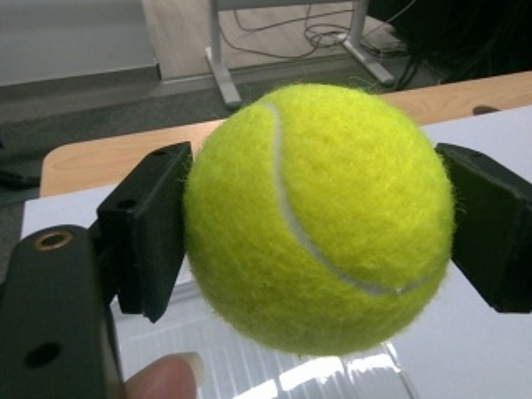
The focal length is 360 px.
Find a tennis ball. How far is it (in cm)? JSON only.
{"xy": [320, 198], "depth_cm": 7.5}
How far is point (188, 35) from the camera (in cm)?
203.4
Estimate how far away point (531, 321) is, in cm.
26.8
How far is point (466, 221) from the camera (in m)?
0.10
